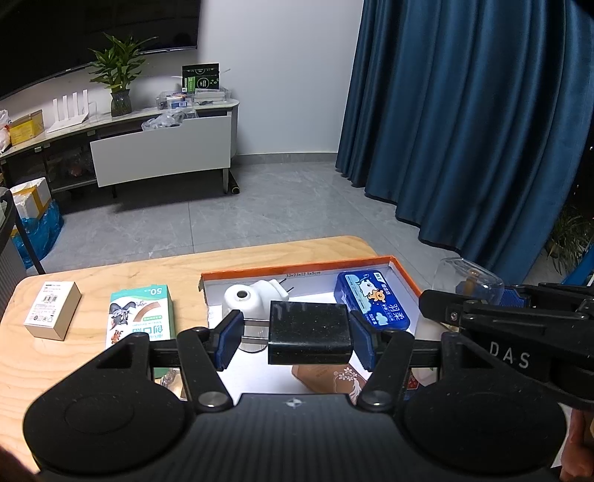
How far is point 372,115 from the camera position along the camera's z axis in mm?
1277

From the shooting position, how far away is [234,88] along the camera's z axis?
4.212 ft

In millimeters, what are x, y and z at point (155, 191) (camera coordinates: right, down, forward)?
(-722, -319, 1267)

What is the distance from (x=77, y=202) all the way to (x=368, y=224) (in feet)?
4.983

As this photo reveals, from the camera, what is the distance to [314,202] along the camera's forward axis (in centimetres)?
133.9

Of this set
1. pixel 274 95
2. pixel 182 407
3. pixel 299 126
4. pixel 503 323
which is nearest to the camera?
pixel 182 407

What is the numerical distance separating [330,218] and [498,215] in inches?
28.40

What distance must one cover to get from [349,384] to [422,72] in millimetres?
1322

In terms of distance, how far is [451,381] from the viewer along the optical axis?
60 millimetres

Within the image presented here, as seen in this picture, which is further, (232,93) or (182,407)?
(232,93)

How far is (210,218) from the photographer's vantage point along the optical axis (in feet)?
3.726

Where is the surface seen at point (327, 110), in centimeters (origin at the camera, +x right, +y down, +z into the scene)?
(19.5, -88.1, 153.4)

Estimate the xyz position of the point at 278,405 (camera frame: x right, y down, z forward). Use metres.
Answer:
(-0.004, 0.035, 0.058)

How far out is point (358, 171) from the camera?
4.847ft

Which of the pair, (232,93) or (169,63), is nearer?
(169,63)

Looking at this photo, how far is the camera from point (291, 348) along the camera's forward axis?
0.130m

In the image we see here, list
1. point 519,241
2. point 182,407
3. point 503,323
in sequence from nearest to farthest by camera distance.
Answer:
point 182,407
point 503,323
point 519,241

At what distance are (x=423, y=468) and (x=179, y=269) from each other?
0.351 m

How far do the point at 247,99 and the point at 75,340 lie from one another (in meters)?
1.476

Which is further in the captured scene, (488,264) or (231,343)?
(488,264)

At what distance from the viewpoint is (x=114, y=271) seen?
32.1 cm

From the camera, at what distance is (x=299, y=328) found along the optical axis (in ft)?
0.453

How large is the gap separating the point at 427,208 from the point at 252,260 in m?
1.026
